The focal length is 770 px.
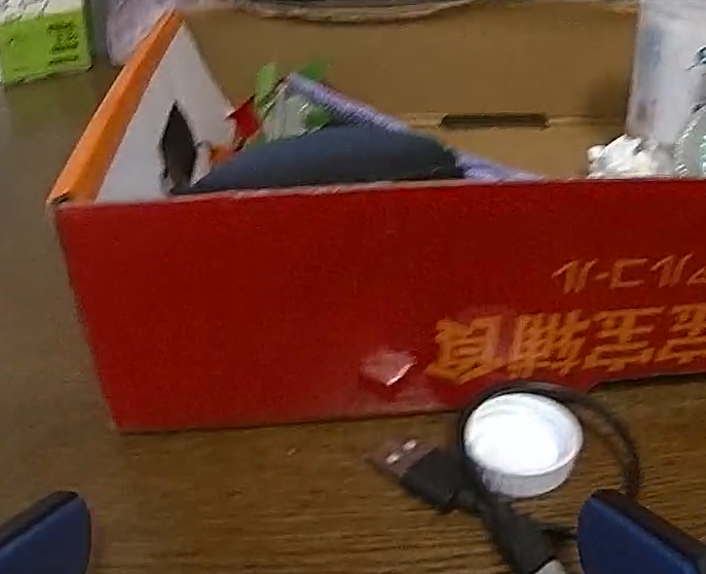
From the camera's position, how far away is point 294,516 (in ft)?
0.60

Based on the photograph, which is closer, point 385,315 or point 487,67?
point 385,315

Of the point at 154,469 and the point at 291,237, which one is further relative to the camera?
the point at 154,469

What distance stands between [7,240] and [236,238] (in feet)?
0.62

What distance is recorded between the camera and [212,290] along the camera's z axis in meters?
0.18

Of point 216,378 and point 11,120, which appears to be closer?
point 216,378

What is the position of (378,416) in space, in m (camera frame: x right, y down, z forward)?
(0.007, 0.036, 0.210)

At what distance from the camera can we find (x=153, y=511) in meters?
0.18

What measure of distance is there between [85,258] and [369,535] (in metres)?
0.09

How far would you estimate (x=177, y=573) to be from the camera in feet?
0.55

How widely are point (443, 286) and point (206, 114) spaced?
0.634ft

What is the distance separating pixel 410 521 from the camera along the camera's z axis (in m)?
0.18

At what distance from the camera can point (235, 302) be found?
182 millimetres

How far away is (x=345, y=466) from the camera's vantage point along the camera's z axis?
0.643ft

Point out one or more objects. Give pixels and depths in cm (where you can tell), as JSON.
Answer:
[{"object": "red cardboard box", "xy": [549, 299], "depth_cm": 18.9}, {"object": "white bottle cap", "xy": [523, 443], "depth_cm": 18.6}, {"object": "coiled black USB cable", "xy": [487, 505]}]

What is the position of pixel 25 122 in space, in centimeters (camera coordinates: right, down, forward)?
(-21.0, -10.7, 45.5)

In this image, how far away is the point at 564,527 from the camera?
0.567ft

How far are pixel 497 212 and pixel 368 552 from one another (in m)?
0.08
